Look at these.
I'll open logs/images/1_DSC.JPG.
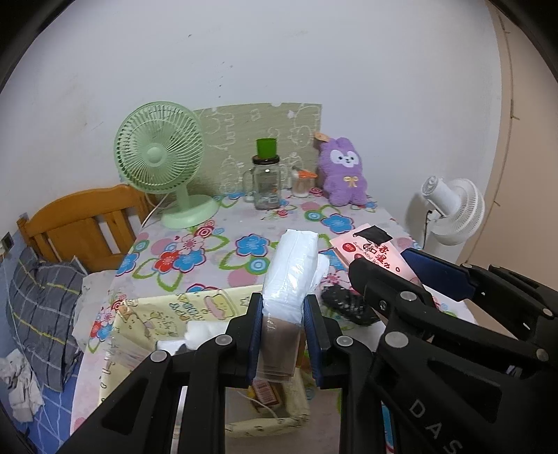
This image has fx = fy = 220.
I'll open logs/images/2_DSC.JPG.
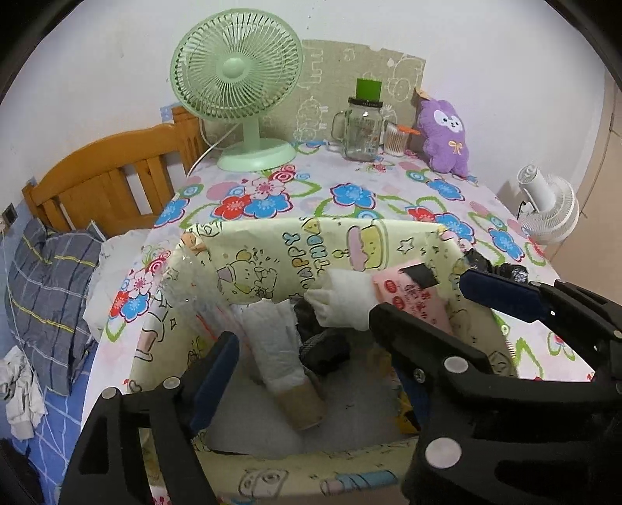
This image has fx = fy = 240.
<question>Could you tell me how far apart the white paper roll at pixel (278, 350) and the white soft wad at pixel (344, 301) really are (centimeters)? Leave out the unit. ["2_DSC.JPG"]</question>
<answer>5.9</answer>
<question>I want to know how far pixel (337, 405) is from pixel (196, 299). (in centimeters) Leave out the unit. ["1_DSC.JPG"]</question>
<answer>21.1</answer>
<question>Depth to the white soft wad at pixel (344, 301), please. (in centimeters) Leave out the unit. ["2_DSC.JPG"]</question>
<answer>12.9</answer>
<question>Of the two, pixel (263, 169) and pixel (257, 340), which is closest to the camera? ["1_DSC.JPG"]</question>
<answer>pixel (257, 340)</answer>
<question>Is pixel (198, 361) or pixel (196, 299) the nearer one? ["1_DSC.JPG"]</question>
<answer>pixel (198, 361)</answer>
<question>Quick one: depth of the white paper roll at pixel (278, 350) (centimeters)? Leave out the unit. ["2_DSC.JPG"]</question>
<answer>15.3</answer>
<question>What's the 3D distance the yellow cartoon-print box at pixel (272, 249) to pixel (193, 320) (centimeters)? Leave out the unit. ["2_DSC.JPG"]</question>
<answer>7.2</answer>
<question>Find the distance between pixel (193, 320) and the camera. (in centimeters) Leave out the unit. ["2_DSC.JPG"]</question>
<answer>13.4</answer>
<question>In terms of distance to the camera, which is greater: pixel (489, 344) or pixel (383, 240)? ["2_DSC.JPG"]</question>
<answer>pixel (383, 240)</answer>
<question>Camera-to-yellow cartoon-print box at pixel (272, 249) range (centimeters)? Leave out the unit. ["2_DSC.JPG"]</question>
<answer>16.3</answer>
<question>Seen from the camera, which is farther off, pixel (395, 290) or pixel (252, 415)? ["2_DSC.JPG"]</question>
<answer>pixel (252, 415)</answer>
